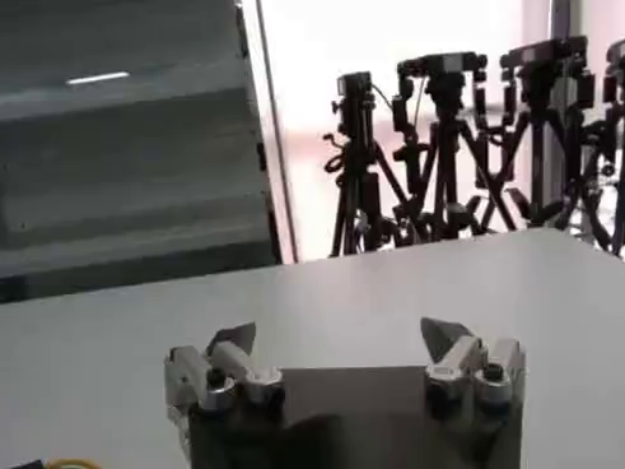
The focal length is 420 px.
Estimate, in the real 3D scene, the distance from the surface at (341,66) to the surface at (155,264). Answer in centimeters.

Around 89.5 centimeters

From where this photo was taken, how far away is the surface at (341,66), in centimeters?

Around 140.3 centimeters

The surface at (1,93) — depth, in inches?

Around 52.3 inches

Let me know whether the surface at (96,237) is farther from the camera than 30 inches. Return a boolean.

True

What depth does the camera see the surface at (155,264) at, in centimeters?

Around 140.8 centimeters

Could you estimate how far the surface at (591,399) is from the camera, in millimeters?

Around 259 millimeters

